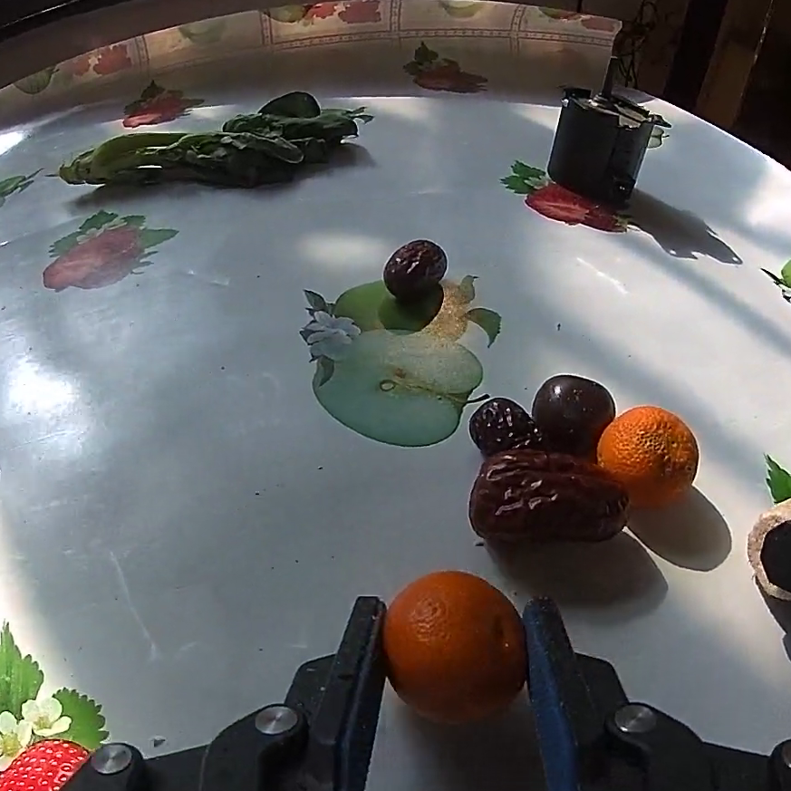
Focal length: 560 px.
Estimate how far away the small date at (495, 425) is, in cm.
16.4
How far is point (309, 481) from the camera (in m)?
0.16
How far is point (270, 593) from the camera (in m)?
0.14
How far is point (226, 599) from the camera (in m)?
0.14
